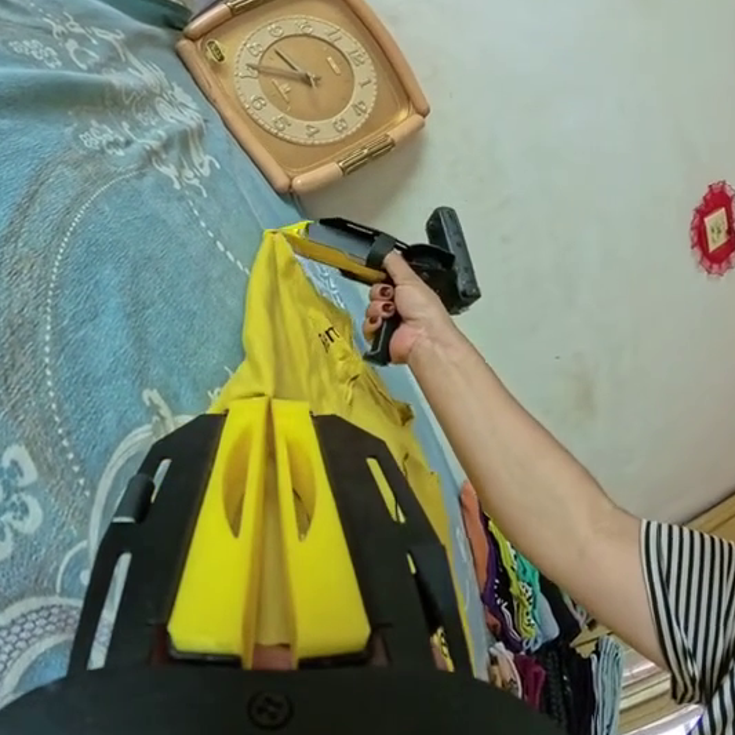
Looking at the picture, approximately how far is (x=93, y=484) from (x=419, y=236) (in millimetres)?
1022

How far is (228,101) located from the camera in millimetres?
667

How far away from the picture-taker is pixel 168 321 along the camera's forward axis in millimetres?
250

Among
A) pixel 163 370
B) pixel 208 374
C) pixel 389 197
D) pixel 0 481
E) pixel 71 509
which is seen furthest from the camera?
pixel 389 197

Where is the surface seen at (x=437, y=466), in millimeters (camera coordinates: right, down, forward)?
(215, 286, 1136)

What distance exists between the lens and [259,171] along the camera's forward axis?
723 millimetres

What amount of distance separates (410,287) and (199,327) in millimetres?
187

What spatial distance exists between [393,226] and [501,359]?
0.544 m

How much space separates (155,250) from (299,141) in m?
0.635

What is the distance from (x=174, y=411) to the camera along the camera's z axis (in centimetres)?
21.5

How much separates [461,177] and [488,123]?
0.540 ft

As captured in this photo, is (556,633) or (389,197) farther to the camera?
(556,633)

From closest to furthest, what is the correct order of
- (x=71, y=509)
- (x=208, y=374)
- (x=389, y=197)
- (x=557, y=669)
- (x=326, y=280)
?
(x=71, y=509) < (x=208, y=374) < (x=326, y=280) < (x=389, y=197) < (x=557, y=669)

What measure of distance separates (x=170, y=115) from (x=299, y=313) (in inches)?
13.26

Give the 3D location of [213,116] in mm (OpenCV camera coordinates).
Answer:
(-252, -471, 600)

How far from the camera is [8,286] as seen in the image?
13.0 centimetres

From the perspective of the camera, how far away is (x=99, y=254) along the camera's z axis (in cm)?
20.4

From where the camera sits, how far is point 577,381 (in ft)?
4.324

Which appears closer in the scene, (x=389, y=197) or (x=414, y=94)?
(x=414, y=94)

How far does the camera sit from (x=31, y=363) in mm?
129

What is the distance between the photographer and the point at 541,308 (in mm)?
1170

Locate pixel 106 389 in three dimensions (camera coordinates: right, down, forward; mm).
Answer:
(-133, 9, 169)

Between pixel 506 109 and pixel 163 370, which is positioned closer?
pixel 163 370
